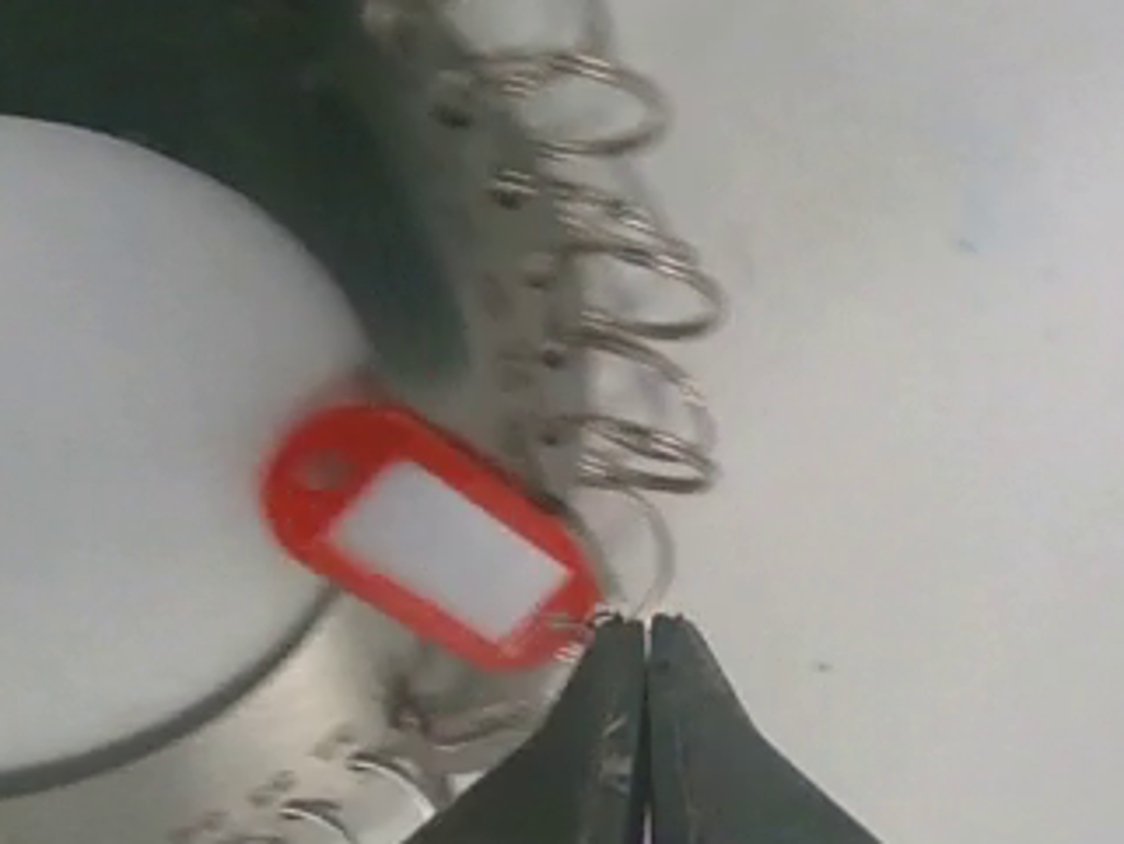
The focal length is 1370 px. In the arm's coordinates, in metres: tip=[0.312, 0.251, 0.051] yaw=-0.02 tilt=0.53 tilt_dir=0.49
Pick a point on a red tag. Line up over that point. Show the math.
Red tag: pixel (383, 506)
Spot straight below the gripper: (540, 501)
Error right in the image ≈ -0.019 m
Error up in the image ≈ 0.007 m
Image right, in the arm's axes = (cos(yaw), sin(yaw)) = (cos(-0.02), sin(-0.02)) = (1.000, -0.020)
Image up, in the arm's axes = (-sin(yaw), cos(yaw)) = (0.020, 1.000)
Move = error right * image right + error up * image up = -0.019 * (1.000, -0.020) + 0.007 * (0.020, 1.000) = (-0.019, 0.007) m
Target = tip + move = (0.312, 0.251) + (-0.019, 0.007) = (0.293, 0.258) m
Distance to move = sqrt((-0.019)^2 + 0.007^2) = 0.02025 m
Lined up already (within 0.02 m)? 0.02025 >= 0.02, so no
